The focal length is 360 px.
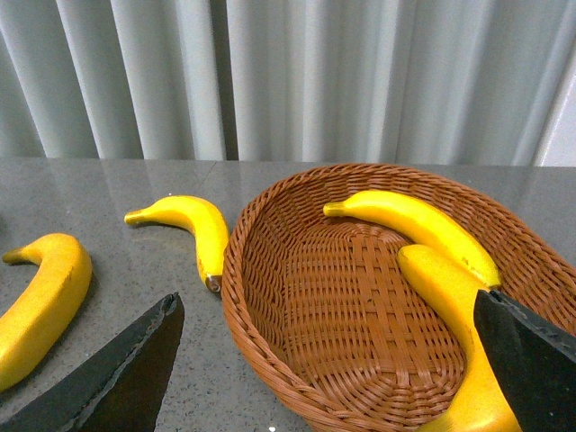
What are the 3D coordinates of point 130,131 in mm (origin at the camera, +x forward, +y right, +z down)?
(653, -291, -163)

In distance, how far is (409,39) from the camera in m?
0.553

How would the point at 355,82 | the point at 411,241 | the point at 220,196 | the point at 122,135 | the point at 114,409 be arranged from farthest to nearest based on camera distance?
1. the point at 122,135
2. the point at 355,82
3. the point at 220,196
4. the point at 411,241
5. the point at 114,409

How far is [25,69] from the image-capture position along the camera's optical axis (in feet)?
1.903

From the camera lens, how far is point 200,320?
0.999 ft

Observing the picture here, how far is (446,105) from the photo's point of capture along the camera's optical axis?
23.86 inches

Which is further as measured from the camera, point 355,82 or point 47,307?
point 355,82

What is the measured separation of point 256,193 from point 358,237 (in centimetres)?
18.7

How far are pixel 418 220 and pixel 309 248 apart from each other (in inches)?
4.55

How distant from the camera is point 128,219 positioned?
16.84 inches

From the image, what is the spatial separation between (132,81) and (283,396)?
1.882 feet

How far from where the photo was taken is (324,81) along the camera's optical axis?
578mm

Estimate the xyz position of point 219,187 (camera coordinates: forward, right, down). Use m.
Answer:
(0.540, -0.105, -0.049)

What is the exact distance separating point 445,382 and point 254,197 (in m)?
0.343

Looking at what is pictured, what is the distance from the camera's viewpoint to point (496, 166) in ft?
2.023

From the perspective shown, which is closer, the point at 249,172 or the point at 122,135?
the point at 249,172

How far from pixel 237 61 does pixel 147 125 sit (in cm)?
19.8

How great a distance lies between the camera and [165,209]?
421 millimetres

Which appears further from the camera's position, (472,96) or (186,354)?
(472,96)

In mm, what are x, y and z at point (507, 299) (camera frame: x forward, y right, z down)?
(91, 56, 20)

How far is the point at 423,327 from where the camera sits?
28.2 cm

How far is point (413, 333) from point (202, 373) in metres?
0.163

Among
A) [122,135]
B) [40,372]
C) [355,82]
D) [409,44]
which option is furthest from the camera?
[122,135]
